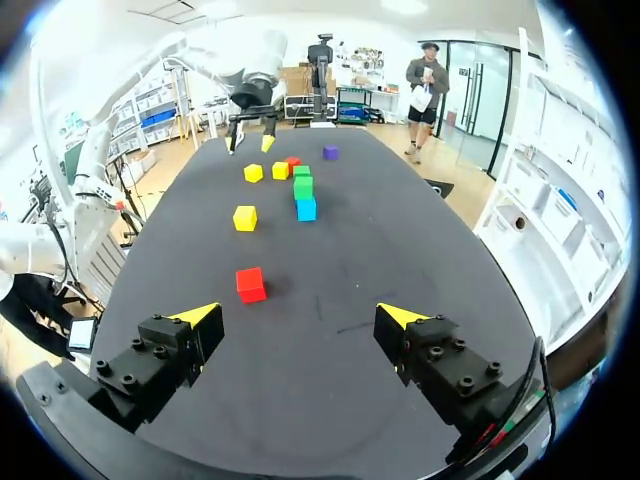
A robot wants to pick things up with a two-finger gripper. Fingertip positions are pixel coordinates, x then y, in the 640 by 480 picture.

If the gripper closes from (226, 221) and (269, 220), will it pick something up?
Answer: Yes

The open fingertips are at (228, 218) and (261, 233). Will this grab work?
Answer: Yes

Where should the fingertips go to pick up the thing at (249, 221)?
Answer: [[232, 222], [261, 222]]

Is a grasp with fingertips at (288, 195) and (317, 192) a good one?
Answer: Yes

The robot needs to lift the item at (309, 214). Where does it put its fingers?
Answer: [[288, 200], [319, 197]]

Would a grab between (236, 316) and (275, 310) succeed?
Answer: No

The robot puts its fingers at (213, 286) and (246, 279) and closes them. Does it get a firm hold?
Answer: No

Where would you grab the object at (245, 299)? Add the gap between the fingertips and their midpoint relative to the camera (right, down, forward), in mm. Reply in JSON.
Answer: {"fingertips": [[232, 292], [273, 285]], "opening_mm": 53, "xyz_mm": [-66, 71, 252]}

